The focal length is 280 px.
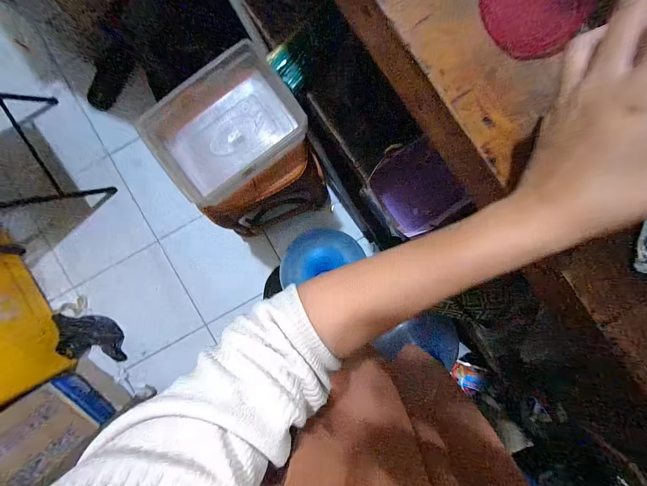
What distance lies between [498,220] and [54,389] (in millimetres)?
1487

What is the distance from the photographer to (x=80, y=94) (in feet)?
3.649

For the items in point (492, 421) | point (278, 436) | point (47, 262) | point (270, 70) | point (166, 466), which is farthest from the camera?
point (47, 262)

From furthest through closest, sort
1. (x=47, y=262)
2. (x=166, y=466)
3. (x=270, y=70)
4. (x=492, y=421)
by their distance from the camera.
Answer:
(x=47, y=262) → (x=492, y=421) → (x=270, y=70) → (x=166, y=466)

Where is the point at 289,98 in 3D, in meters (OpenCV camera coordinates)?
(-0.070, -0.299, 0.577)

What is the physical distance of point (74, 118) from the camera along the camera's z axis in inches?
44.07

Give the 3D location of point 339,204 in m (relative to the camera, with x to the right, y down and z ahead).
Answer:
(0.067, -0.157, 1.140)

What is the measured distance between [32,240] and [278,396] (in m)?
1.523

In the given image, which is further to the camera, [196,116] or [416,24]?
[196,116]

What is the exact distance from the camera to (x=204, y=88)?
57.7 centimetres

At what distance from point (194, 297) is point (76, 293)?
47.7cm

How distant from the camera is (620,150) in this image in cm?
14.0

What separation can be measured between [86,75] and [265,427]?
4.861 feet

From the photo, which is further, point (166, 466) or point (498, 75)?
point (498, 75)

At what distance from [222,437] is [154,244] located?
124.0 centimetres

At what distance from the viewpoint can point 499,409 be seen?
0.941 metres

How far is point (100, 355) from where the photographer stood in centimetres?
116.6

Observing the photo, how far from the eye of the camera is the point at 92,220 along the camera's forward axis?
47.16 inches

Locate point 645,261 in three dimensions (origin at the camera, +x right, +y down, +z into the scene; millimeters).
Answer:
(299, 18, 259)

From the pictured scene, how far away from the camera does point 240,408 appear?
0.167m

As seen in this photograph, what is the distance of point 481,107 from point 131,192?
4.337ft

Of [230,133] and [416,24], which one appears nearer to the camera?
[416,24]

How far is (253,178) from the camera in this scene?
0.603 meters
